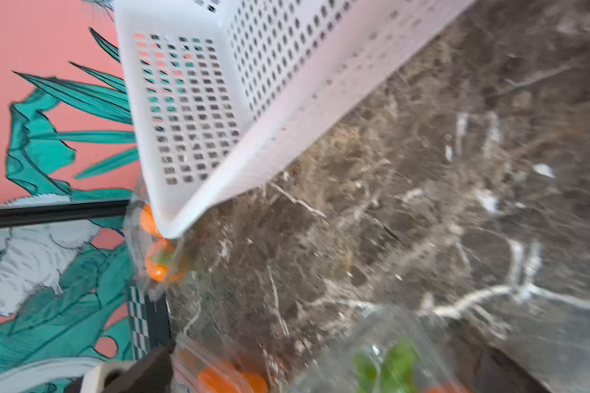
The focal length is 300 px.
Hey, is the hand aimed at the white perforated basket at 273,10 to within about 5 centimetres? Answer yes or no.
no

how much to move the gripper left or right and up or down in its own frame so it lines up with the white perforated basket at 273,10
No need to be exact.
left by 5 centimetres, up by 10 centimetres

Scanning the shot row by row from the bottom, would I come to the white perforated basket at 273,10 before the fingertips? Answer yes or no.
no

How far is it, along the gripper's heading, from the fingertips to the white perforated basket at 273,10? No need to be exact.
28 centimetres

